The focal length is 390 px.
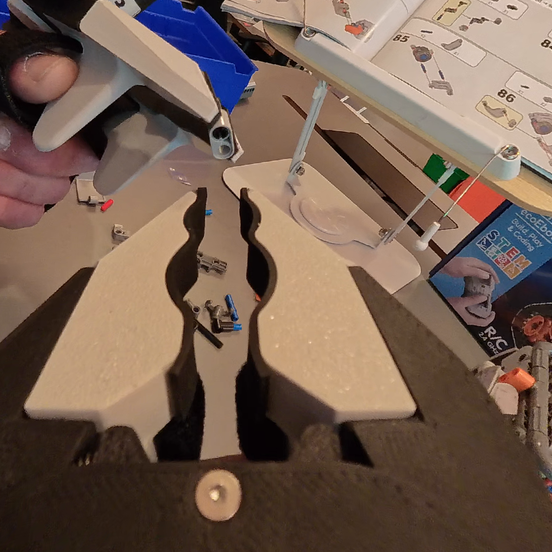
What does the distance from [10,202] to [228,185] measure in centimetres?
27.9

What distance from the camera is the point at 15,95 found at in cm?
13.0

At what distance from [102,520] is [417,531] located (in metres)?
0.038

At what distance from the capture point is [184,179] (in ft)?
1.336

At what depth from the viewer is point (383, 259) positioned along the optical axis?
0.464 m

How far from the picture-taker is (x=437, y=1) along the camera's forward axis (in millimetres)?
329

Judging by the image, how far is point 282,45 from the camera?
0.351 m

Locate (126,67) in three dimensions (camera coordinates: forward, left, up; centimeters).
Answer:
(12.0, 5.3, 7.3)

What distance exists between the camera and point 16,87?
12.6 centimetres

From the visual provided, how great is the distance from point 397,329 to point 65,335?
0.218 feet

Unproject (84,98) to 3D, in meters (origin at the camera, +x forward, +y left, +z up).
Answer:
(0.126, 0.071, 0.066)

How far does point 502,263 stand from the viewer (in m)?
0.415

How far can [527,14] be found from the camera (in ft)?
1.062

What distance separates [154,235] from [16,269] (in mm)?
217
